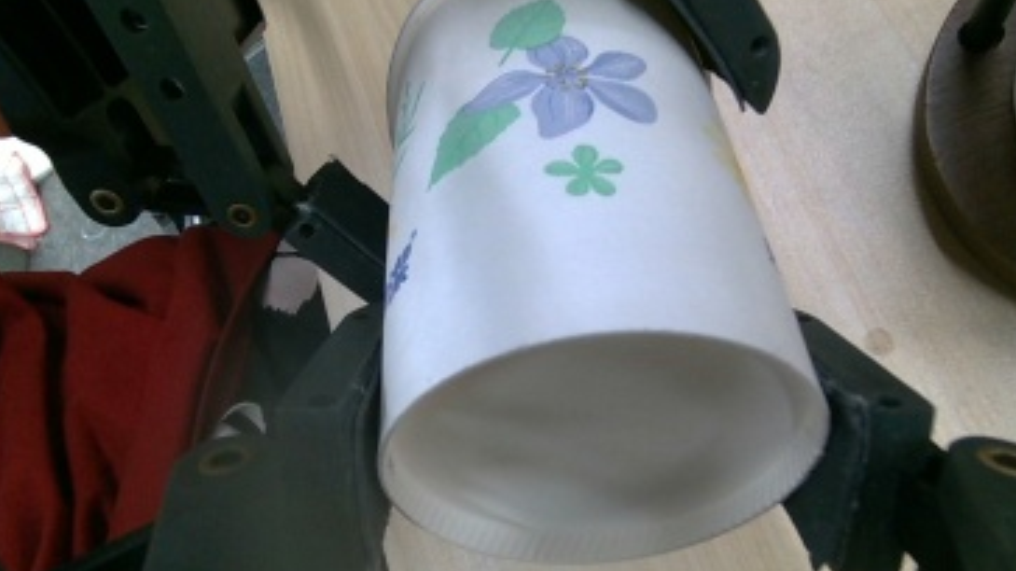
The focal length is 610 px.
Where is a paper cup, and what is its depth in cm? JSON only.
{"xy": [530, 230], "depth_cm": 5.8}
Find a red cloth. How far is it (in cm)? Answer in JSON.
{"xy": [85, 362], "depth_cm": 28.2}
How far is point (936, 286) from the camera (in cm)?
14.2
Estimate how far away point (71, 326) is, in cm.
29.5
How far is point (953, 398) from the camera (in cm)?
13.7
